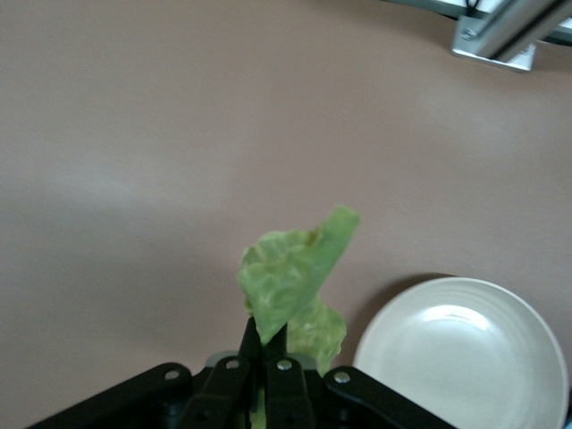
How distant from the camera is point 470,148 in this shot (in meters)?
0.355

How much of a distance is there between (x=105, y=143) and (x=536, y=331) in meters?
0.474

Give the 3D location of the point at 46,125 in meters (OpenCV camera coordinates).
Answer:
(-0.251, -0.096, 0.354)

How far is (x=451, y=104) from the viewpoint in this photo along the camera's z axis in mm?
357

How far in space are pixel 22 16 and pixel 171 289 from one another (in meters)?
0.324

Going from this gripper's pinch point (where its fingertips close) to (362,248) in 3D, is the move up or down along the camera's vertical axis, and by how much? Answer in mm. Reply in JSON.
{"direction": "up", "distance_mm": 32}

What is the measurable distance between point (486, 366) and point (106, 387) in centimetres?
37.2

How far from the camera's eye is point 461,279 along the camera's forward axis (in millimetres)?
327

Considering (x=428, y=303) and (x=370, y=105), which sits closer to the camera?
(x=428, y=303)

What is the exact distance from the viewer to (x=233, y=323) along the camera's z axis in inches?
13.53

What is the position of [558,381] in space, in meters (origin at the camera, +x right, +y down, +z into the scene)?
(0.255, 0.154, 0.326)

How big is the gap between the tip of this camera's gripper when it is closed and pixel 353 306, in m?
0.196

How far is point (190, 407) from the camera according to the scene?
0.090 metres

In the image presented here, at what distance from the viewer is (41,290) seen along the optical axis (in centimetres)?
34.4

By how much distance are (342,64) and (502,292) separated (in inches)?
11.10

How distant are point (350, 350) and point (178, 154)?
26.3cm

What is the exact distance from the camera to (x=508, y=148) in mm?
355

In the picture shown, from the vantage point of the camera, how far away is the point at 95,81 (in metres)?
0.357

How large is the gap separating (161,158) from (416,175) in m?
0.261

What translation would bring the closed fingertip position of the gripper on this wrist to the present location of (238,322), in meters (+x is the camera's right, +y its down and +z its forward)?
(-0.040, 0.041, 0.180)

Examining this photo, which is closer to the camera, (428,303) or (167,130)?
(428,303)

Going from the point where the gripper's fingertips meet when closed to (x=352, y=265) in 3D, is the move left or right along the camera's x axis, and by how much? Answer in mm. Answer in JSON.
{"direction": "right", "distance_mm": 74}

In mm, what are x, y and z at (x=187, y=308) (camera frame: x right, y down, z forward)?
(-101, 90, 344)

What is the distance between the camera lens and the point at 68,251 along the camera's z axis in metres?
0.347
